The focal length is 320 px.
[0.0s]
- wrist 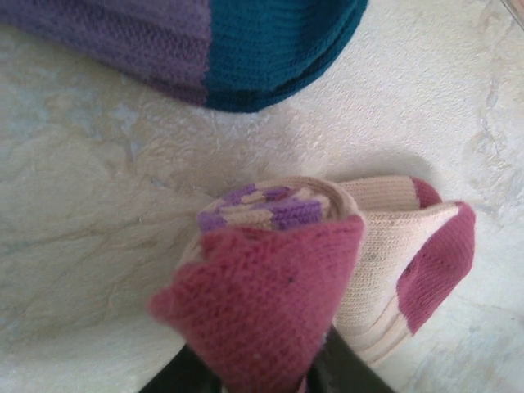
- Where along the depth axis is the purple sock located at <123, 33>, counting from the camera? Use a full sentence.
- Relative to the camera, the purple sock located at <123, 33> sits at a depth of 6.3 cm.
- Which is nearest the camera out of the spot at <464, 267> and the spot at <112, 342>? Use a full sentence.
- When the spot at <464, 267> and the spot at <112, 342> are compared by distance to the camera, the closer is the spot at <112, 342>.
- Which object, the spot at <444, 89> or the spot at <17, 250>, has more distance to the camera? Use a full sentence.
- Measured from the camera, the farther of the spot at <444, 89> and the spot at <17, 250> is the spot at <444, 89>.
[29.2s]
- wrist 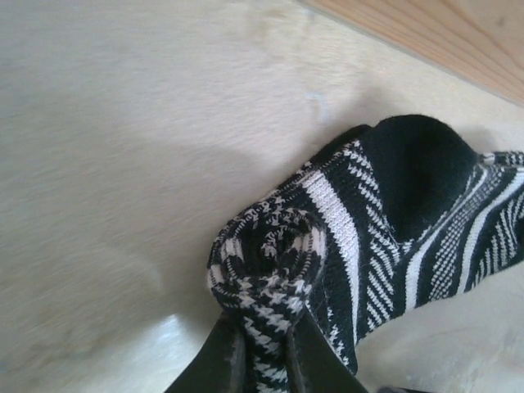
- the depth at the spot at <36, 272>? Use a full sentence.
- Looking through the camera, the spot at <36, 272> is about 7.8 cm away.
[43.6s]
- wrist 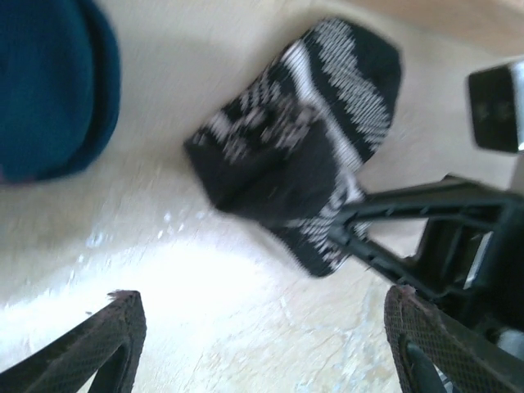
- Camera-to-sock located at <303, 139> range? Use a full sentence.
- The z-distance from the camera to the sock located at <303, 139> is 9.9 cm.
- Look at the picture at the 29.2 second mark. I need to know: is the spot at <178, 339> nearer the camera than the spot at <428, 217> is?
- yes
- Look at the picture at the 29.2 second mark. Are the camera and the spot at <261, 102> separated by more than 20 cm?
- no
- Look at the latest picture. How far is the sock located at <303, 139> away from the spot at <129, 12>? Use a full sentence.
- The sock located at <303, 139> and the spot at <129, 12> are 8.6 cm apart.
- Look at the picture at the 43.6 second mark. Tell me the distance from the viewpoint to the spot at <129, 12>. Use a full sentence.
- Along the camera's viewing axis, the spot at <129, 12> is 12.2 cm out.
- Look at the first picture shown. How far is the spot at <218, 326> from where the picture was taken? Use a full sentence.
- The distance between the lens and the spot at <218, 326> is 6.1 cm.
